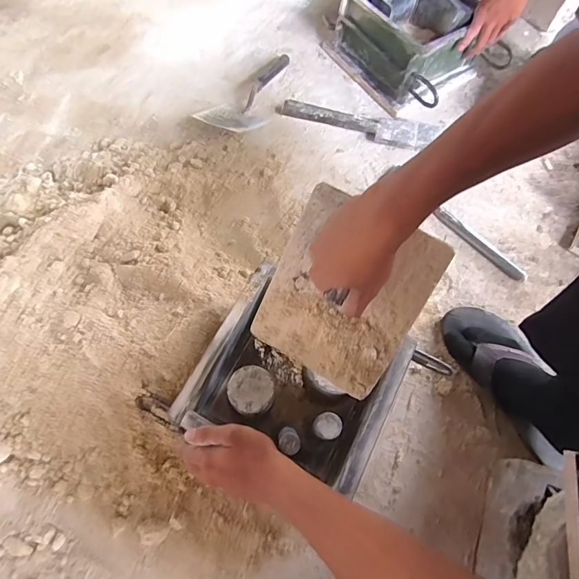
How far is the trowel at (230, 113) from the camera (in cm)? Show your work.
Edges: (197, 120), (289, 57)
Real size ≈ 22.9 cm
Size in the image = √((289 − 197)² + (120 − 57)²) = 112 px
Focal length ≈ 400 px
Depth = focal length × real size ÷ size in the image = 400 × 22.9 ÷ 112 = 81.8 cm
